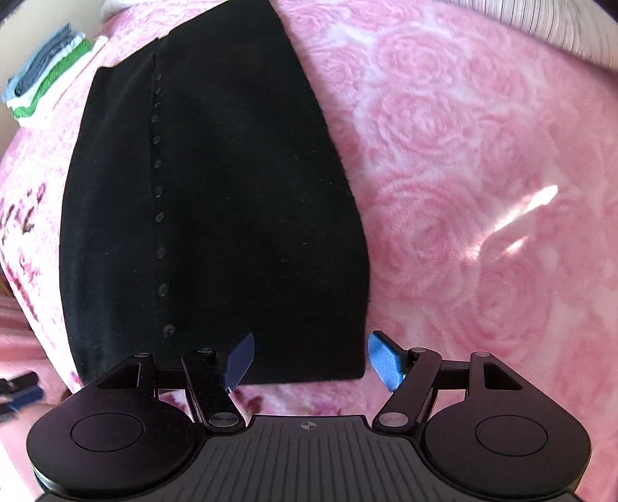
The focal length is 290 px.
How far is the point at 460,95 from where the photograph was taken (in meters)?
0.28

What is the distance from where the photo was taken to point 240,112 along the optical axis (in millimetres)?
285

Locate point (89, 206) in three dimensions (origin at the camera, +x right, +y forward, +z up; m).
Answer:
(-0.293, 0.294, 0.088)

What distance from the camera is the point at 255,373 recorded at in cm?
23.6

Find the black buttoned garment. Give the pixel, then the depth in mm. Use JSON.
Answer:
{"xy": [216, 193], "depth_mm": 263}

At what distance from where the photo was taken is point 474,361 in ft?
0.27

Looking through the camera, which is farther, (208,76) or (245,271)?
(208,76)

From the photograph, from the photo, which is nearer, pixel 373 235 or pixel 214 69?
pixel 373 235

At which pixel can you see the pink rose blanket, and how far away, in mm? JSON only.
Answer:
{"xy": [464, 155], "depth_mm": 262}

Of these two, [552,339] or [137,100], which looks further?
[137,100]

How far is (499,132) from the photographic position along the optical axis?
0.26m

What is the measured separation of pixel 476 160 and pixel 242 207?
24.7 cm

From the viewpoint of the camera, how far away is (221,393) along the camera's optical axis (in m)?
0.07

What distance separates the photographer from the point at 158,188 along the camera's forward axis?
0.908 ft

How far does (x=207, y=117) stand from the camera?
11.42 inches

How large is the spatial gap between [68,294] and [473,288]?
456 mm

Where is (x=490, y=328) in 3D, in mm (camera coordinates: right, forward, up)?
(161, 224, -50)

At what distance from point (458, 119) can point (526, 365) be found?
272mm

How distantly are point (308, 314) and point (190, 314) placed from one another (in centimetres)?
10.6
